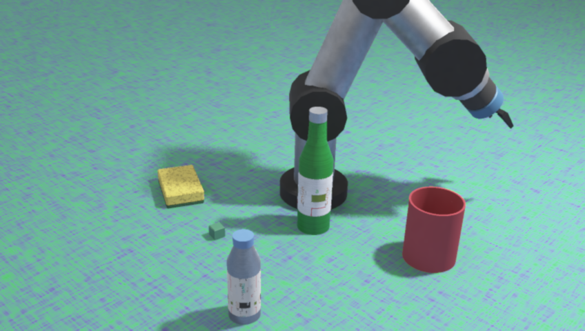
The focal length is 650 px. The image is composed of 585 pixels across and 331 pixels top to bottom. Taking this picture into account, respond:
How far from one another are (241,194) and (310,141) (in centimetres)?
25.0

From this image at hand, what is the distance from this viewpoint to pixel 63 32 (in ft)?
7.18

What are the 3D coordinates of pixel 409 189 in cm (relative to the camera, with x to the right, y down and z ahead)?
(23.7, 5.0, 131.5)

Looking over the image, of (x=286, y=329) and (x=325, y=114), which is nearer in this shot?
(x=286, y=329)

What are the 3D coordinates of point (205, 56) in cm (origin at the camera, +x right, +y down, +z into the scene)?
(-26.8, -33.8, 200.9)

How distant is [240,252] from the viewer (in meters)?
0.91

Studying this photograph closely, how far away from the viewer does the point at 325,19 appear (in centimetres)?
239.5

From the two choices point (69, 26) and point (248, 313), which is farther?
point (69, 26)

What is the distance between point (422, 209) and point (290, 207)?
26.1 centimetres

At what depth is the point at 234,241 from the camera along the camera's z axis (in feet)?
2.97

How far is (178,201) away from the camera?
123.3 cm

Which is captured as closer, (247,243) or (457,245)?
(247,243)

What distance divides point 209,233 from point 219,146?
0.35 m

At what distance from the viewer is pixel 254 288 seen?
934 mm

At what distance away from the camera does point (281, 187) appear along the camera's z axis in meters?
1.26

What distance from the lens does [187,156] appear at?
1.42 m

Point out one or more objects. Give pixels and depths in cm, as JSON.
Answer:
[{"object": "sponge", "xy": [180, 186], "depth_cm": 125.3}, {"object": "block", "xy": [216, 231], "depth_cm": 113.9}, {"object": "mug", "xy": [433, 231], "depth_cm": 103.9}, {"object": "bottle", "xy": [315, 177], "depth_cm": 111.0}]

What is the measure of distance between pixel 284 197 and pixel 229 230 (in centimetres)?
13.8
